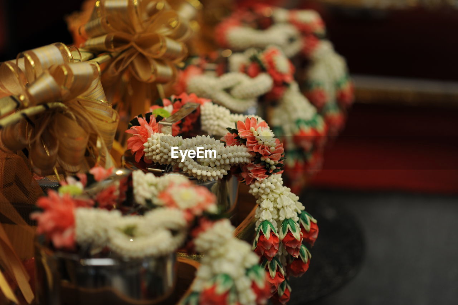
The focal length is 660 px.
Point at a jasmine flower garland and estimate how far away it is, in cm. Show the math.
Location: (267, 191)
Edge pixels: (204, 103), (282, 299)
Size in the image = √((282 − 204)² + (299 − 103)²) = 211 px
Real size ≈ 20.2 cm
Distance = focal length × real size / size in the image = 660 × 20.2 / 211 = 63.2 cm
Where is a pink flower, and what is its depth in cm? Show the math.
Location: (188, 199)
Edge pixels: (158, 194), (214, 203)
Size in the image = √((214 − 158)² + (203 − 194)²) = 57 px
Real size ≈ 4.6 cm
Distance = focal length × real size / size in the image = 660 × 4.6 / 57 = 53.3 cm
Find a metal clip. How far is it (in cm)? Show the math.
Location: (176, 117)
Edge pixels: (159, 131), (196, 102)
Size in the image = √((196 − 159)² + (131 − 102)²) = 47 px
Real size ≈ 4.9 cm
Distance = focal length × real size / size in the image = 660 × 4.9 / 47 = 68.8 cm
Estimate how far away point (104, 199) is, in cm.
55.5
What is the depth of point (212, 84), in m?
0.828
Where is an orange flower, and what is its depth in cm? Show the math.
Location: (57, 219)
Edge pixels: (50, 190), (63, 248)
Size in the image = √((63 − 50)² + (248 − 190)²) = 59 px
Real size ≈ 4.6 cm
Distance = focal length × real size / size in the image = 660 × 4.6 / 59 = 51.5 cm
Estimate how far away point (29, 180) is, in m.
0.665
